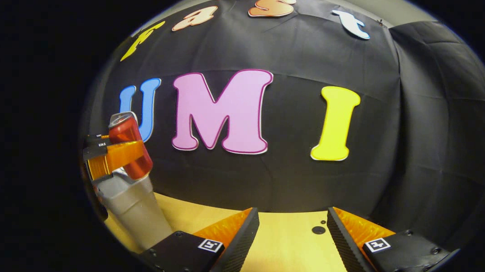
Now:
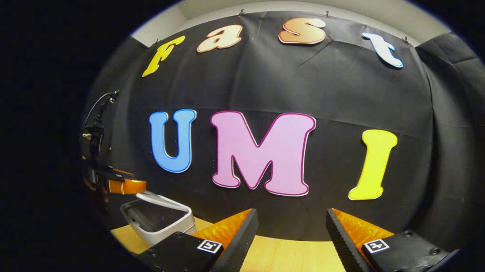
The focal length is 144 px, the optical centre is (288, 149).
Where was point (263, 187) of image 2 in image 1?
[220, 146]
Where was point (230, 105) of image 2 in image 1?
[192, 68]
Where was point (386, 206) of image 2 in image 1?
[354, 172]
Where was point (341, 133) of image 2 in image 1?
[300, 88]
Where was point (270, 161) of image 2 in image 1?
[226, 117]
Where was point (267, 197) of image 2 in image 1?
[226, 158]
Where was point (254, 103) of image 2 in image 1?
[215, 64]
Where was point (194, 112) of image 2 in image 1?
[159, 80]
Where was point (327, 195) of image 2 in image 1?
[287, 153]
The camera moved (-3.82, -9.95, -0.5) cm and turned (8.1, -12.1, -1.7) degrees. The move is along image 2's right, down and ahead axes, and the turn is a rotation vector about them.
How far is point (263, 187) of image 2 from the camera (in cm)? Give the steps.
Same point in image 1: (220, 146)
Lens distortion: too large to triangulate
Estimated depth ≈ 47.7 cm
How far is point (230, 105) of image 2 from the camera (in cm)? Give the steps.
Same point in image 1: (192, 68)
Lens distortion: too large to triangulate
Estimated depth ≈ 44.5 cm
